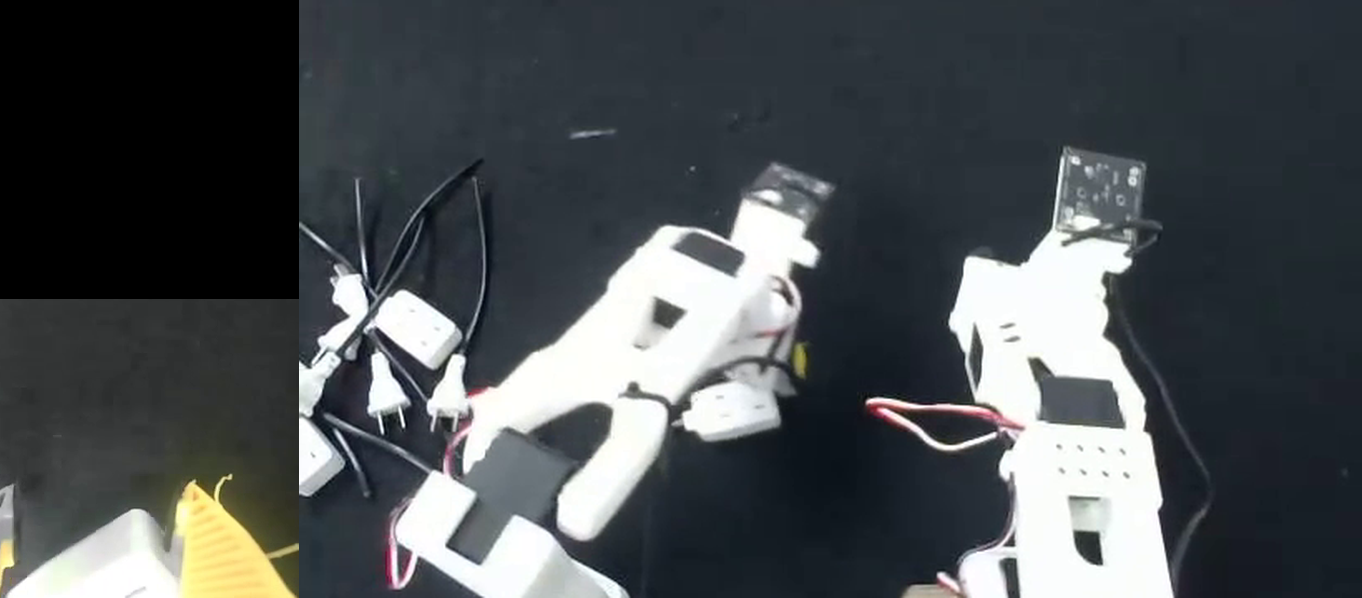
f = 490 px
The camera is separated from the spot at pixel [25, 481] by 12.6 cm.
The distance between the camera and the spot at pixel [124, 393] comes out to 12.2 cm.
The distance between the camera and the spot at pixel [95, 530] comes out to 13.4 cm.
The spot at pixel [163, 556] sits 11.7 cm from the camera.
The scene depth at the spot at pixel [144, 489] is 13.2 cm.
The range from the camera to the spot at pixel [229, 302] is 11.7 cm.
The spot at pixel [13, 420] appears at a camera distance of 11.9 cm.
